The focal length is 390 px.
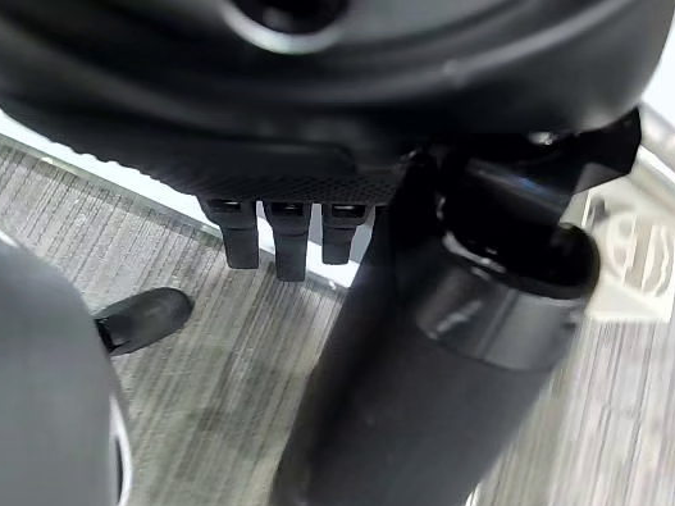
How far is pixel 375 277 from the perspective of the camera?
0.084 meters

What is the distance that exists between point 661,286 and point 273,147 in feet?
3.019

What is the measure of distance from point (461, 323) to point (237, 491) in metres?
0.628

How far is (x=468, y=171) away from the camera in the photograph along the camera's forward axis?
69 millimetres

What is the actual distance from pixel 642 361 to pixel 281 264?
42.42 inches

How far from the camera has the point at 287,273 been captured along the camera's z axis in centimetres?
18.2

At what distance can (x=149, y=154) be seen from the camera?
0.217 feet

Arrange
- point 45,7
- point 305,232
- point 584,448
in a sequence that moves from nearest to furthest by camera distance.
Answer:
point 45,7, point 305,232, point 584,448

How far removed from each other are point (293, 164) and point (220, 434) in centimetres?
60.2

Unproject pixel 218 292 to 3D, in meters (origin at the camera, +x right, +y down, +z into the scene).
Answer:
(-0.184, 0.061, 0.594)

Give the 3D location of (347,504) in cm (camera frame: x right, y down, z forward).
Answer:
(0.2, 6.3, 9.5)

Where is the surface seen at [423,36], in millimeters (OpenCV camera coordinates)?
(11, -27, 50)

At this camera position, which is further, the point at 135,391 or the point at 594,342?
the point at 594,342

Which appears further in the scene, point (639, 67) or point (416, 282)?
point (416, 282)

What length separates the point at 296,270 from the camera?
0.181 metres

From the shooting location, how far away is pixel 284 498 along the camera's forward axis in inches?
4.26

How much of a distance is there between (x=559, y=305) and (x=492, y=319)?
0.012m

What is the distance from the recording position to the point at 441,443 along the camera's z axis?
8.3 cm

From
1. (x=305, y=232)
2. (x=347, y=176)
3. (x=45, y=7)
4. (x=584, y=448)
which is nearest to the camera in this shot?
(x=45, y=7)

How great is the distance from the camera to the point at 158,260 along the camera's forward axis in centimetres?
56.9

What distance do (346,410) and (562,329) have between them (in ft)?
0.160

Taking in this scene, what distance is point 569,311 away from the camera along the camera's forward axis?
72mm

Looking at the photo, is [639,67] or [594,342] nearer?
[639,67]
